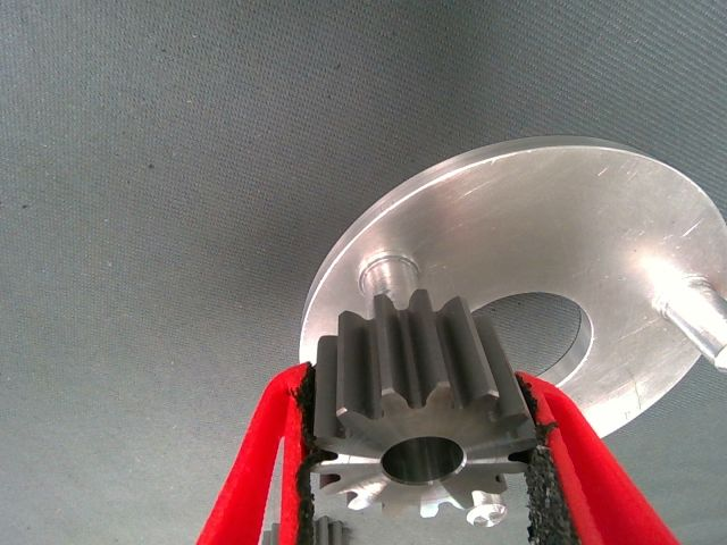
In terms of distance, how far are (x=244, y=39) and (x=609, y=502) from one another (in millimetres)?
105

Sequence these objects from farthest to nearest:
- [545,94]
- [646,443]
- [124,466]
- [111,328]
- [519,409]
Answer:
[646,443] > [124,466] > [111,328] > [545,94] > [519,409]

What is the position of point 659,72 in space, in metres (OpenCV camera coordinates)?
(0.067, -0.048, 0.102)

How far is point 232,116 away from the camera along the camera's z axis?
98mm

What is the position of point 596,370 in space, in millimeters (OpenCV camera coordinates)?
(76, 32, 149)

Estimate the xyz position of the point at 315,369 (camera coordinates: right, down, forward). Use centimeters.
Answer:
(-1.1, 1.8, 8.7)

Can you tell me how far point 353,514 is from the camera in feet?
0.671

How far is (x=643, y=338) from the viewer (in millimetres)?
141

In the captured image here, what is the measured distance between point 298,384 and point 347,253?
1.63 inches

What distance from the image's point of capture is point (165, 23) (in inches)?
3.42

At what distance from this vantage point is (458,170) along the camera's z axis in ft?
0.342

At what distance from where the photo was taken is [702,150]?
11.5cm

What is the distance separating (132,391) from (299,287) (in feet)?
0.230

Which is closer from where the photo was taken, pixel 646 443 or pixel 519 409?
pixel 519 409

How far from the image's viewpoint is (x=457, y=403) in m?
0.072

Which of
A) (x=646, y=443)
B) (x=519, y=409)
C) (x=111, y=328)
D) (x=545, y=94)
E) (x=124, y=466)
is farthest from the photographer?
(x=646, y=443)

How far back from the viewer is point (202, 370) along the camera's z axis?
0.142 m

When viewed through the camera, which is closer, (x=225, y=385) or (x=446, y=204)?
(x=446, y=204)

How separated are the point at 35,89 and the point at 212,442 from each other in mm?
125

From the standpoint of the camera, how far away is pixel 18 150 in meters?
0.098

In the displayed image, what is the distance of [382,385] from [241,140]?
2.59 inches

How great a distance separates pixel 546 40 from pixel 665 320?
0.094m

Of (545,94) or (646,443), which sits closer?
(545,94)
